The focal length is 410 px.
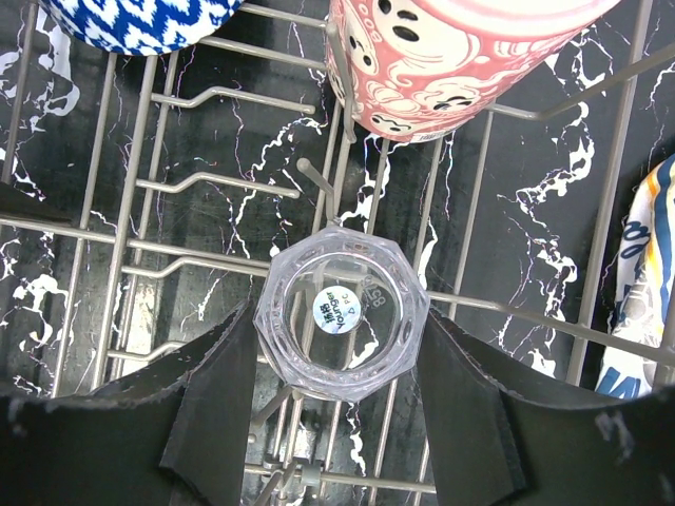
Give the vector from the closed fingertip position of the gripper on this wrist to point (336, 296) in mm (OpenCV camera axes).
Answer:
(0, -5, 3)

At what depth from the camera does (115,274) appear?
20.1 cm

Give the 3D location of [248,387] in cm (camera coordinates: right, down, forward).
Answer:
(-2.7, 3.8, 12.1)

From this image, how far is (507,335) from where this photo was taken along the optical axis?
0.884ft

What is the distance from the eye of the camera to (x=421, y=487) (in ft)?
0.793

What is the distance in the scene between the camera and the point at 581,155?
271mm

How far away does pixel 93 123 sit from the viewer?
9.34 inches

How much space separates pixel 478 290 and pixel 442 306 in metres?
0.026

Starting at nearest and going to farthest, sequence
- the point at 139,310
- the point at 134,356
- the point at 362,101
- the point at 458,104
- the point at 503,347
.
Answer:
the point at 458,104 → the point at 362,101 → the point at 134,356 → the point at 139,310 → the point at 503,347

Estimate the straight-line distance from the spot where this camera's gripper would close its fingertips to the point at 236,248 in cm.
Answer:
11.9

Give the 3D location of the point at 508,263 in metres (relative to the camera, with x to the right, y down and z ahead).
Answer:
(0.109, 0.004, 0.268)

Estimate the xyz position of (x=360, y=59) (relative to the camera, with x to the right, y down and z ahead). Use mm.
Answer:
(7, -73, 152)

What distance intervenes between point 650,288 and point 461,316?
0.109m

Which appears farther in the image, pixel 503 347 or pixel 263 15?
pixel 503 347

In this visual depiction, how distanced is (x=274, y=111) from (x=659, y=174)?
247 mm

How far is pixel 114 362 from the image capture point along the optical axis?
240 millimetres

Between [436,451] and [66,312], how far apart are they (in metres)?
0.226

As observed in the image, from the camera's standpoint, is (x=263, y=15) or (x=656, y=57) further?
(x=263, y=15)

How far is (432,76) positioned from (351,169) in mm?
123

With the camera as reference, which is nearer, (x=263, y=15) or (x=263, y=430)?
(x=263, y=15)

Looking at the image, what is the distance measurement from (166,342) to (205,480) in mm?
179

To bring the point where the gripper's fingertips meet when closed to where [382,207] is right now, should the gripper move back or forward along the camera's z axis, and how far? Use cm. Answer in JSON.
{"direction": "forward", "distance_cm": 10.9}

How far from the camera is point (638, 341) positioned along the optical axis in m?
0.244

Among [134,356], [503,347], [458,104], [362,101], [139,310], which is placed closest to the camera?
[458,104]

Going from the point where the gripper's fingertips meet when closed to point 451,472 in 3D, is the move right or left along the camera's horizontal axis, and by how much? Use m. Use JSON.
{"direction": "right", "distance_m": 0.028}

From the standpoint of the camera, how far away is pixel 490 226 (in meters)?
0.266

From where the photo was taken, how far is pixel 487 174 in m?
0.264
